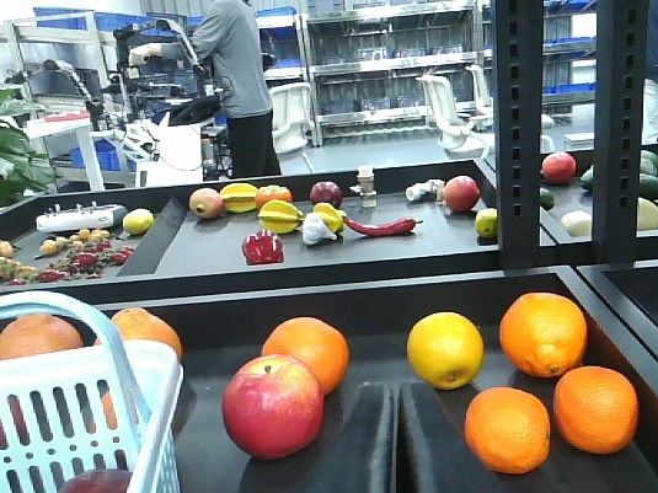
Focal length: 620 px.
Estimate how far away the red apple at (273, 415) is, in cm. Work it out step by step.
Actual size ≈ 10.0 cm
Endpoints: (273, 354), (273, 457)
Apparent size = 457 − 354 = 103 px
Depth = focal length × actual size / apparent size = 620 × 10.0 / 103 = 60.2 cm
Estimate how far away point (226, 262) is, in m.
1.22
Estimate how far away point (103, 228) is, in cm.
150.5
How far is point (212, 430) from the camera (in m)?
0.67
